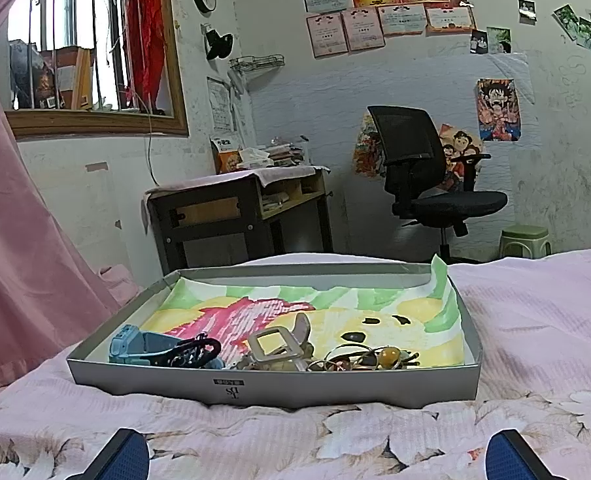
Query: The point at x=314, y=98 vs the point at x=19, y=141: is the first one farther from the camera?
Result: yes
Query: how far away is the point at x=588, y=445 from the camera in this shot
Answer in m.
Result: The point at x=588, y=445 sits about 0.17 m away.
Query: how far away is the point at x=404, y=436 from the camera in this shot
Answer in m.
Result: The camera is 0.22 m from the point at x=404, y=436.
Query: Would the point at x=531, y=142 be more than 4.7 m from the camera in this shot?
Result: no
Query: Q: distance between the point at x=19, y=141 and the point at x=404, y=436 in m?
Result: Somewhere around 1.01 m.
